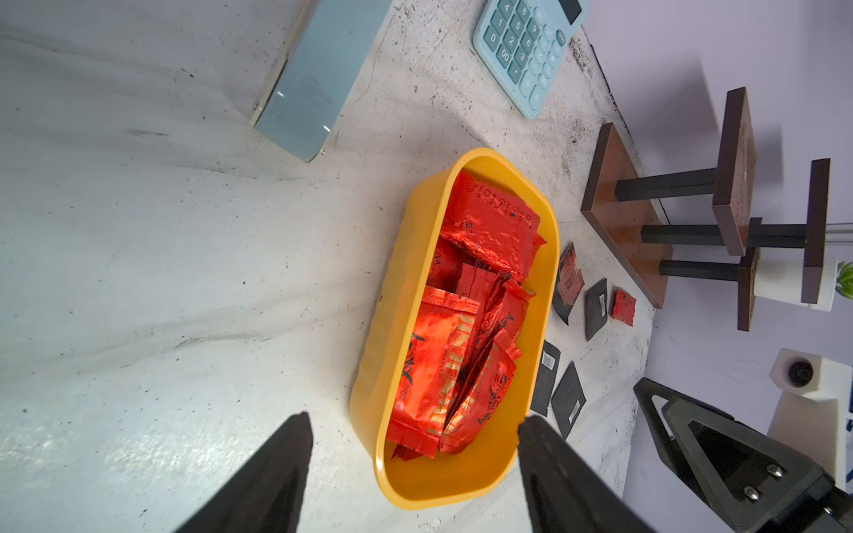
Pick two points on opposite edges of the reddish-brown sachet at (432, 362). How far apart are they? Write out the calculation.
True size ~ 10.6 cm
Edges: (407, 447), (453, 294)
Size in pixels = sqrt((453 - 407)**2 + (447 - 294)**2) = 160 px
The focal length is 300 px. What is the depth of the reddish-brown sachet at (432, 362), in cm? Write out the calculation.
Distance = focal length * true size / size in pixels = 300 * 10.6 / 160 = 19.9 cm
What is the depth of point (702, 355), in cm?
67.4
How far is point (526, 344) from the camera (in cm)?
29.1
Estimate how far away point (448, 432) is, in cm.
24.3
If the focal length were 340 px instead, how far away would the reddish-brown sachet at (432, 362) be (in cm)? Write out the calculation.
Distance = focal length * true size / size in pixels = 340 * 10.6 / 160 = 22.5 cm
